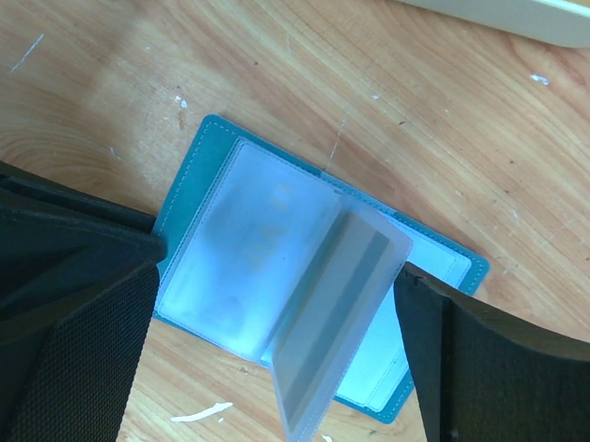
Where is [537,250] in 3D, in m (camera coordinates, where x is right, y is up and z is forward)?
(0.128, -0.016, 0.212)

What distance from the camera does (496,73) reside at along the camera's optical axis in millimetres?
191

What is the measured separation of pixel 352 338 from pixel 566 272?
15.1cm

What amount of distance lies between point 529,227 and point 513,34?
95mm

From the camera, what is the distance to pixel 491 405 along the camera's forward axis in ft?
0.256

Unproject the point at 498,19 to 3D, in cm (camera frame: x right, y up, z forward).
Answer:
(8.9, 8.8, 17.4)

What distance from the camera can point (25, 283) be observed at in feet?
0.468

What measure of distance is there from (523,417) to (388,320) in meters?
0.140

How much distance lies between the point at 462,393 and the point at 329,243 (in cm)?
10.0

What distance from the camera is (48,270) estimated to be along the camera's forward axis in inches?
5.80

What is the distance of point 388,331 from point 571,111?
142 mm

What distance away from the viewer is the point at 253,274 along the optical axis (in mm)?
191

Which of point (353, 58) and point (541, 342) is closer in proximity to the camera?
point (541, 342)

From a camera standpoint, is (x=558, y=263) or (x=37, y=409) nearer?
(x=37, y=409)

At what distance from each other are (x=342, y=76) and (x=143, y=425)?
0.209m

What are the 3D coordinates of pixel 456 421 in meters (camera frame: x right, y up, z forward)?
(0.038, -0.047, 0.095)

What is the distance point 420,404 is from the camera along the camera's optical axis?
0.121m

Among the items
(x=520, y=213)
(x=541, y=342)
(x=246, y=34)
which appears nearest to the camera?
(x=541, y=342)

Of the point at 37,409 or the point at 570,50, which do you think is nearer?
the point at 37,409

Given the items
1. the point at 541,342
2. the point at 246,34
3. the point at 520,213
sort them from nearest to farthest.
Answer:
1. the point at 541,342
2. the point at 246,34
3. the point at 520,213

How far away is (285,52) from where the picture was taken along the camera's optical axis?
182 millimetres

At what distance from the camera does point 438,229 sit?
205 millimetres

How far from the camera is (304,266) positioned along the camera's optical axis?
0.190 metres
